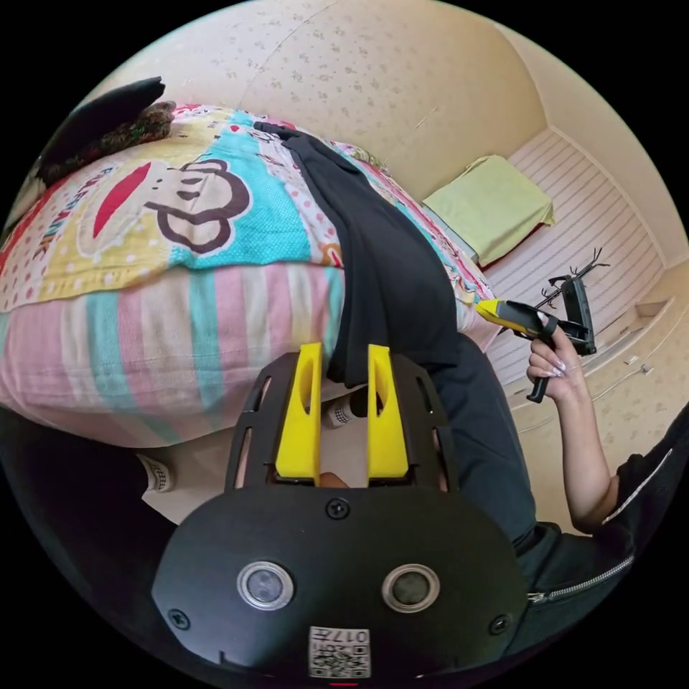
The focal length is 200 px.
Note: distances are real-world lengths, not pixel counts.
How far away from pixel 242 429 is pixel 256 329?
9.5cm

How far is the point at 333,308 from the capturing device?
194 millimetres

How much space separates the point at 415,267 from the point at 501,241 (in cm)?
212.2

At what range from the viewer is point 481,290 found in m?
0.830

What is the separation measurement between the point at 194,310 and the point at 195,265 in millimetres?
34

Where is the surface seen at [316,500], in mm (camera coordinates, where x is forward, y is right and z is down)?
(48, -8, 42)

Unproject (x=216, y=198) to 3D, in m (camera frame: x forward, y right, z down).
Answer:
(0.147, -0.134, -0.159)

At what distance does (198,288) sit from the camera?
0.119 meters

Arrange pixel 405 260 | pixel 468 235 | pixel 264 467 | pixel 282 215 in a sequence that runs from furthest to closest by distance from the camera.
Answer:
pixel 468 235 > pixel 405 260 > pixel 282 215 > pixel 264 467

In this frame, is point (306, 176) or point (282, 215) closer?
point (282, 215)

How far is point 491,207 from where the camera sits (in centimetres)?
142.4

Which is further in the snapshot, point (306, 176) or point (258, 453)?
point (306, 176)

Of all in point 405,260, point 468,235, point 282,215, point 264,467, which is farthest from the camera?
point 468,235

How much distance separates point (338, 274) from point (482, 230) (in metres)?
2.238

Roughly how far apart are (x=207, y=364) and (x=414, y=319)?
26.7cm

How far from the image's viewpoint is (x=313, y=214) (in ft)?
0.686

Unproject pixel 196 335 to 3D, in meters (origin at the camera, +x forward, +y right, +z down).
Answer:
(0.121, -0.107, -0.011)

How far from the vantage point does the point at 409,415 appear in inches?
3.13

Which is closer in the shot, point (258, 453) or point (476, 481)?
point (258, 453)

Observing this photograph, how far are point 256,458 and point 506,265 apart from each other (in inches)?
107.73

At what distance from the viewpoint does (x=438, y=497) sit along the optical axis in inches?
1.86

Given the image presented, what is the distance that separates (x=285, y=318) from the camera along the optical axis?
0.535 feet

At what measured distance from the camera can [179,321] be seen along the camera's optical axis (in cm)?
11.2
